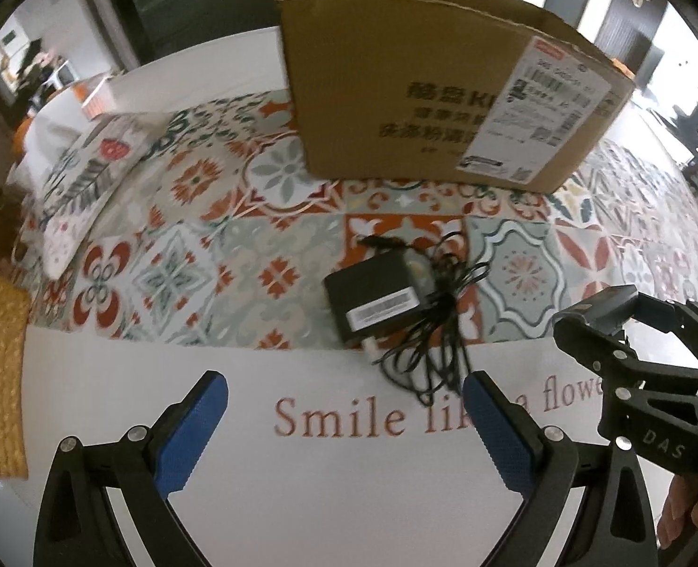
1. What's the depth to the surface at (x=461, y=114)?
That's 152 mm.
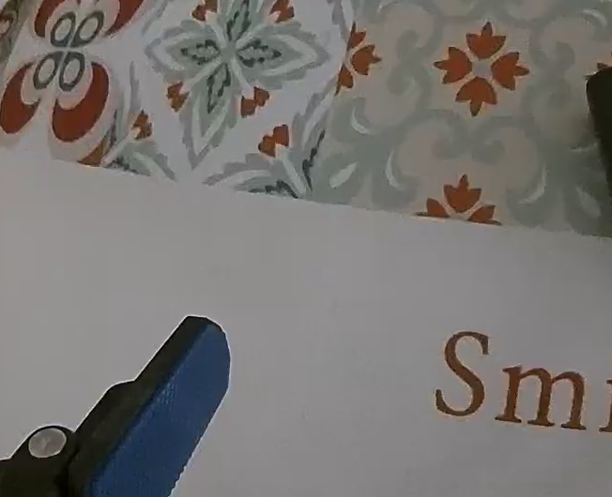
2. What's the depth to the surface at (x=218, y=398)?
That's 116 mm.
